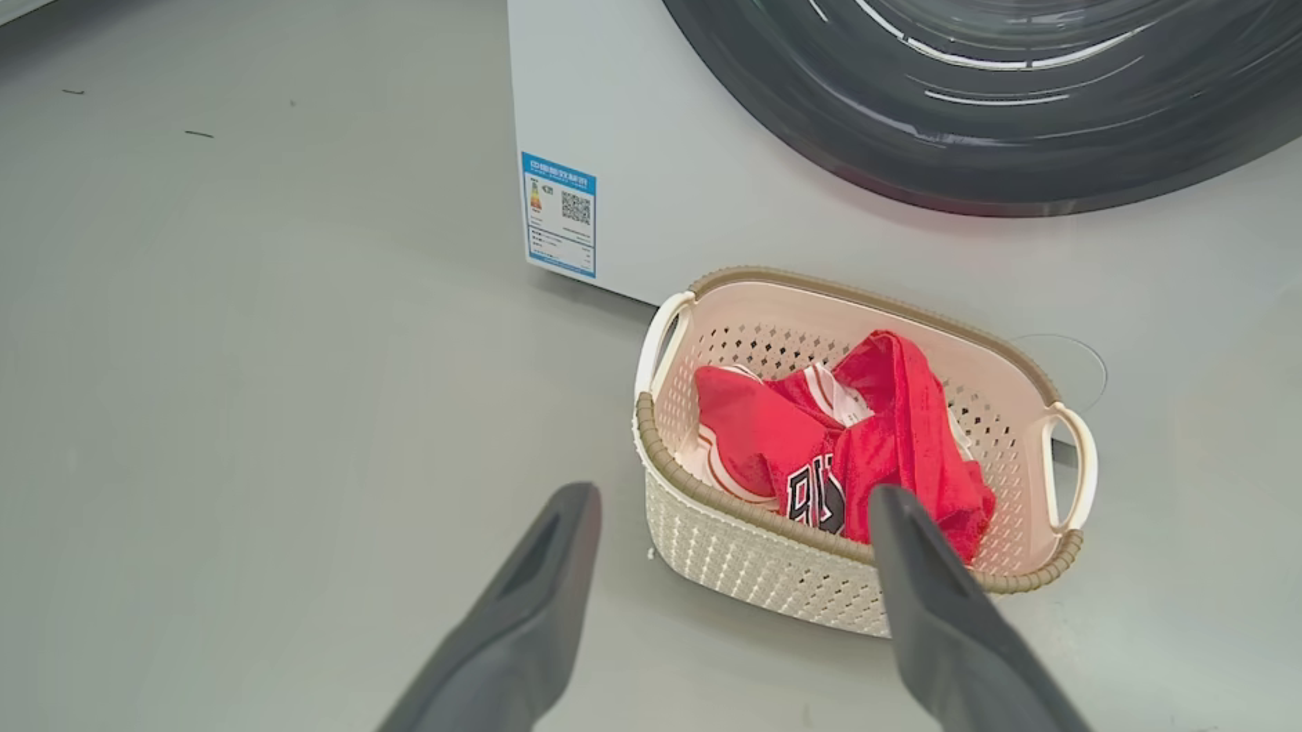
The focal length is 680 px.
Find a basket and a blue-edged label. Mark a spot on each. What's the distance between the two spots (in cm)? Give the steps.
Basket: at (774, 321), depth ≈ 52.5 cm
Blue-edged label: at (559, 187), depth ≈ 57.8 cm
Gap in the image plane ≈ 22.1 cm
Depth gap = 57.8 - 52.5 = 5.3 cm
Total distance = √(gap in the image plane² + depth gap²) = √(22.1² + 5.3²) = 22.7 cm
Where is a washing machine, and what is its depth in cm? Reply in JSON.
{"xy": [1031, 118], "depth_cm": 42.2}
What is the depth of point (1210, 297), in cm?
49.1
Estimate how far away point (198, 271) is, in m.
0.525
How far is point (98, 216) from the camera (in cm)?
53.0
